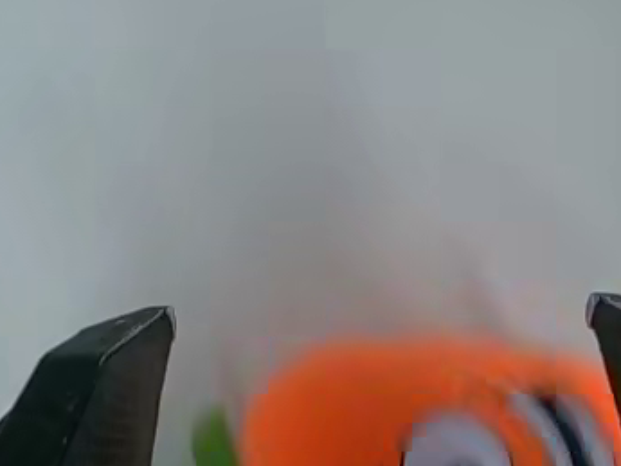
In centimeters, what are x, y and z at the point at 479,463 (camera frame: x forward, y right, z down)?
(12.0, 2.9, 3.9)

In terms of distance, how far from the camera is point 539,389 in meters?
0.127

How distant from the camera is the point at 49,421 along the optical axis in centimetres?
6.7

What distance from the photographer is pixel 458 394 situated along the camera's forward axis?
0.121 m

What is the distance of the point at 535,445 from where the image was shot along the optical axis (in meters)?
0.123

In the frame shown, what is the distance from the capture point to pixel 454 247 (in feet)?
0.549

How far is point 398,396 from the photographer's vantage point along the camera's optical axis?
0.395 feet

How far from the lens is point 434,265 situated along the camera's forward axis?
0.166 meters

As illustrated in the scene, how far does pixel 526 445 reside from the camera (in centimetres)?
12.3

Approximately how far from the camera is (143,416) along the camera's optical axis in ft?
0.288

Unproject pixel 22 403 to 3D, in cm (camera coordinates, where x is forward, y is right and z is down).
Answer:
(6.9, -2.8, 1.7)
